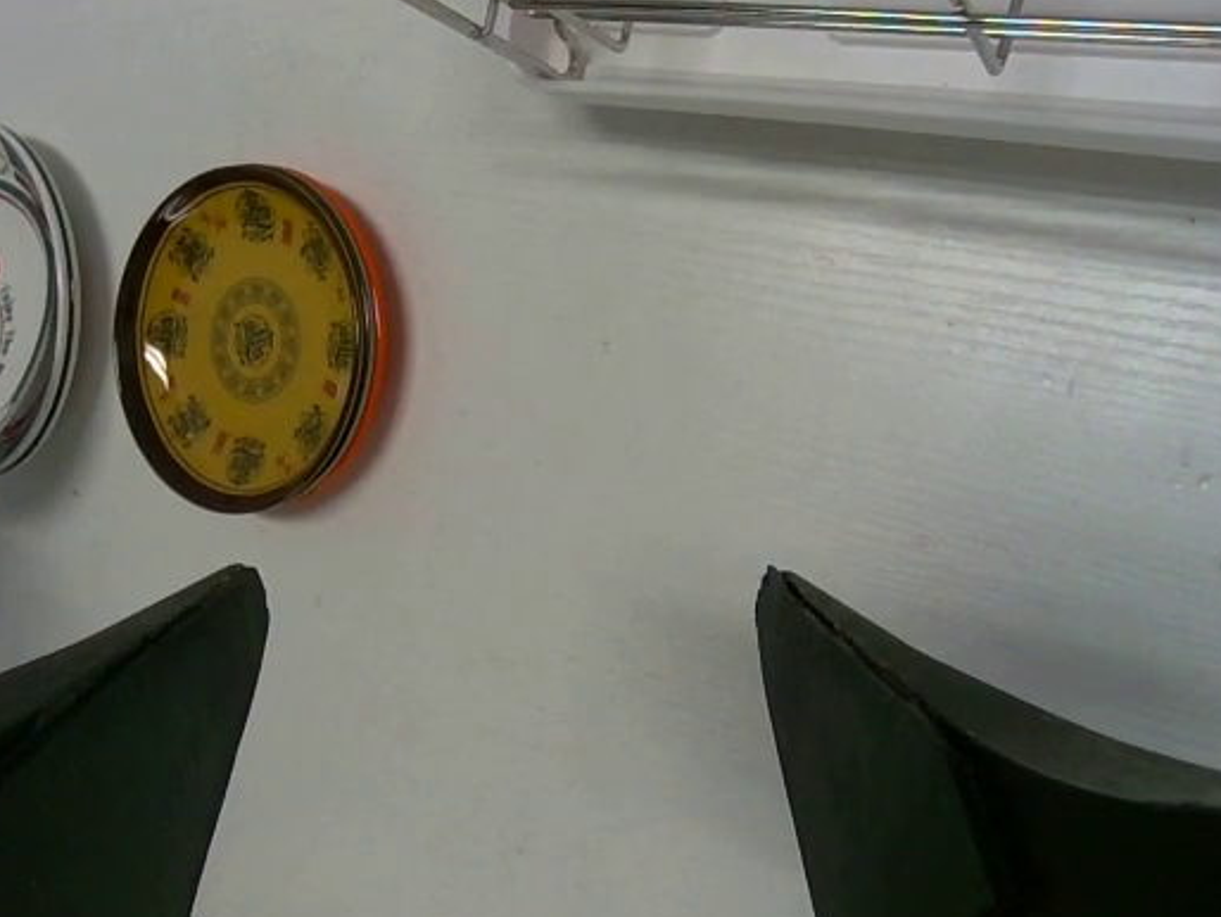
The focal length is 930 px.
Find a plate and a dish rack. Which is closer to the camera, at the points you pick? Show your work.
Plate: at (250, 307), depth ≈ 41.8 cm
Dish rack: at (1079, 29), depth ≈ 24.2 cm
Compare the depths: 24.2 < 41.8
Closer to the camera: dish rack
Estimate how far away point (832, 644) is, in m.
0.11
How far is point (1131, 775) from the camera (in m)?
0.07
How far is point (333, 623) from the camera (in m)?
0.43
